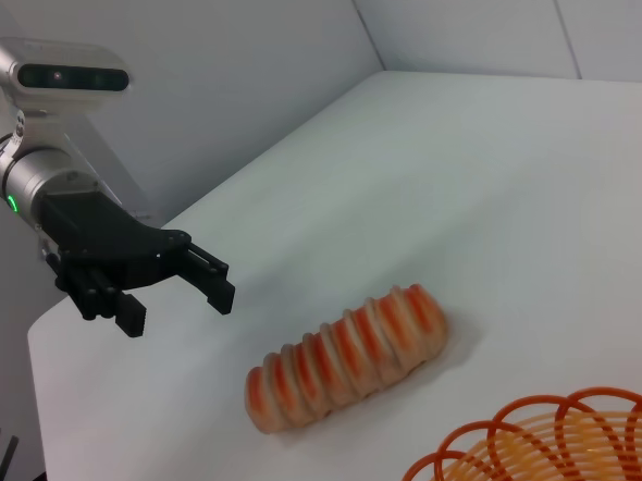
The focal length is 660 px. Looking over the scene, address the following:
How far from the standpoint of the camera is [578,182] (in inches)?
21.09

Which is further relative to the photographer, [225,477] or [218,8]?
[218,8]

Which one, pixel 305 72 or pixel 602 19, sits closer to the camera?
pixel 602 19

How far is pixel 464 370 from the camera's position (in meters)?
0.432

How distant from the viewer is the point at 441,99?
0.828 m

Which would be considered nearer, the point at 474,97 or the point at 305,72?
the point at 474,97

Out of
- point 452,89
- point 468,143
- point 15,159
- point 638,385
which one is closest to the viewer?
point 638,385

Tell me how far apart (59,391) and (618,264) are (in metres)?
0.567

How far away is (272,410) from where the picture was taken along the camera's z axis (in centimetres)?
44.6

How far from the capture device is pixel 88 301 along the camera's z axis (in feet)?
1.360

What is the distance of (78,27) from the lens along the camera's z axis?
2.829 ft

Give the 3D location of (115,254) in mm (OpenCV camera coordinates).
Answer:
(-132, 9, 427)

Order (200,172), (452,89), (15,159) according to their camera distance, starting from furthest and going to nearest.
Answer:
(200,172)
(452,89)
(15,159)

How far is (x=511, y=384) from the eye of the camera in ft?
1.322

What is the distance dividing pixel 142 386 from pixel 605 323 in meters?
0.420

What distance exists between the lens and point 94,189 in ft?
1.586

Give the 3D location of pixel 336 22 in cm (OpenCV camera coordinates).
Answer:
(2.4, -33.6, 101.7)

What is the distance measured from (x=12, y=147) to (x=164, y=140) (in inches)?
19.21

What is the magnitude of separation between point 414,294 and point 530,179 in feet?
0.631

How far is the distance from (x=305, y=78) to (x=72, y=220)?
642 millimetres

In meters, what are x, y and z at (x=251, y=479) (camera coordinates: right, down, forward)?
(-0.047, 0.163, 0.454)

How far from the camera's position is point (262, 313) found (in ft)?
2.053

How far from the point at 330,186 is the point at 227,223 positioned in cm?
15.6
